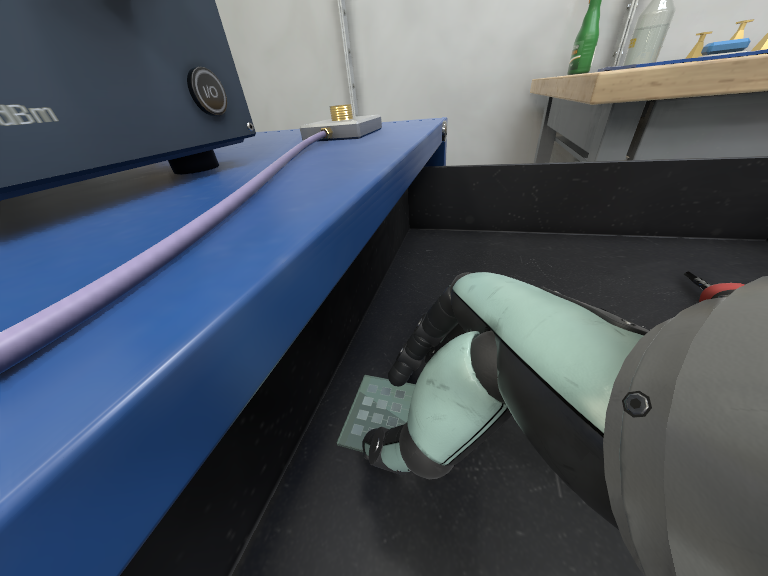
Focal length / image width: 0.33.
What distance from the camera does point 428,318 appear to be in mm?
162

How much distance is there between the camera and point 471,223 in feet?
1.27

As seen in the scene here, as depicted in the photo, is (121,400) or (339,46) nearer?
(121,400)

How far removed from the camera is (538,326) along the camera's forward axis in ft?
0.23

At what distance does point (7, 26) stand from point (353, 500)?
0.737 feet

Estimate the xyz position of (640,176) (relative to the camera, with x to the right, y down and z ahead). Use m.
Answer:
(0.283, -0.123, 0.306)

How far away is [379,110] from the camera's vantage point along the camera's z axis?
1135mm

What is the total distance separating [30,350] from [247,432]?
0.10 metres

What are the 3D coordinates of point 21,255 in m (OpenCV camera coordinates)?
(-0.111, -0.010, 0.085)

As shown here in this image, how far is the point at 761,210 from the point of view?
0.962ft

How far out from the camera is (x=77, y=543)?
3.3 cm

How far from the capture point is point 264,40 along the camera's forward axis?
43.66 inches

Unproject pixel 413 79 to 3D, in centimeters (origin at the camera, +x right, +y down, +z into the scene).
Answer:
(11.1, -78.7, 104.5)

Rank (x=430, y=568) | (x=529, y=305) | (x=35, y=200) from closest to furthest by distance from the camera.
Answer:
(x=529, y=305) < (x=430, y=568) < (x=35, y=200)

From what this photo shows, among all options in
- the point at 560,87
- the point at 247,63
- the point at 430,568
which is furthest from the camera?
the point at 247,63

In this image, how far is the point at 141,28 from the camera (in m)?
0.12

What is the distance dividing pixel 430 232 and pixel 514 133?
3.047 ft

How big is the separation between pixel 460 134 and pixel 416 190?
901mm

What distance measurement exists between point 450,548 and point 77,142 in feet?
0.74

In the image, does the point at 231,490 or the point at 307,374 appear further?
the point at 307,374

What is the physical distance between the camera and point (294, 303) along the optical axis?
7.2cm

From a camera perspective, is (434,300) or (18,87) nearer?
(18,87)

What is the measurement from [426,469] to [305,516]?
0.275 feet
